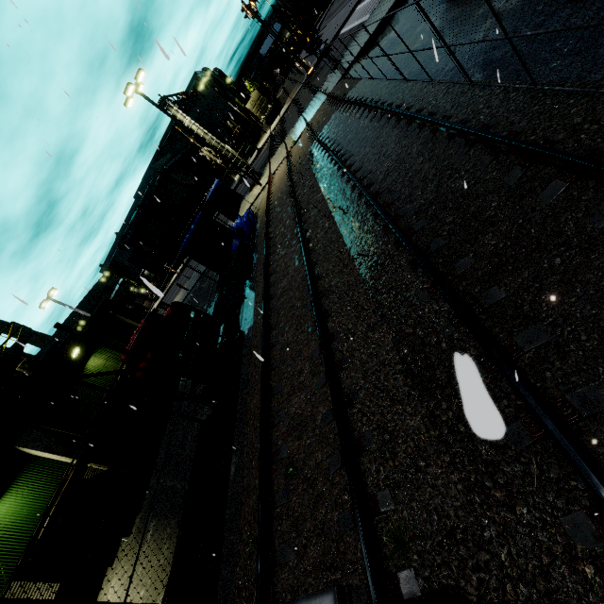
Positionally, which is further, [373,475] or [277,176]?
[277,176]

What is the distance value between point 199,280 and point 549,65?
25389 millimetres

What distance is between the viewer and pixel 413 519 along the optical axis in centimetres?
334

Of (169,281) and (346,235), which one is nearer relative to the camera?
(346,235)

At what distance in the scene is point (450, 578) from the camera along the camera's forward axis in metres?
2.86

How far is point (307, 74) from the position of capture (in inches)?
1430

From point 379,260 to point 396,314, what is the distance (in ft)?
5.04

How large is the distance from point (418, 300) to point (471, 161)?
2798 mm

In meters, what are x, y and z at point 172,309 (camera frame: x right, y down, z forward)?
(-4.08, 0.22, 9.50)

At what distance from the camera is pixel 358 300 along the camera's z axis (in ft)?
20.4

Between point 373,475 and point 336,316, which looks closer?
point 373,475

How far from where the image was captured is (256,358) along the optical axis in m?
8.83

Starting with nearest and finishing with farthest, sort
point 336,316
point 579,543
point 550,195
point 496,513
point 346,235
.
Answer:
point 579,543, point 496,513, point 550,195, point 336,316, point 346,235

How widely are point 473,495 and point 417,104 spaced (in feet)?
30.0

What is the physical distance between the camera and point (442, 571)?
9.62 feet

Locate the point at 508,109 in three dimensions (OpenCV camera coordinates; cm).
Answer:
(363, -338, 532)

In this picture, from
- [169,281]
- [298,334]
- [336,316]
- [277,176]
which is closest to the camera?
[336,316]

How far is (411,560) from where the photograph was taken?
315 centimetres

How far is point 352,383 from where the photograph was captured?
5.06m

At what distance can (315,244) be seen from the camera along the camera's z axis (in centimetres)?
918

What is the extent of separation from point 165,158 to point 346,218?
50831 millimetres

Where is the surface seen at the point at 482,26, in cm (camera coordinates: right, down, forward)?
(505, -769, 844)

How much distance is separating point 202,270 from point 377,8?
2318cm
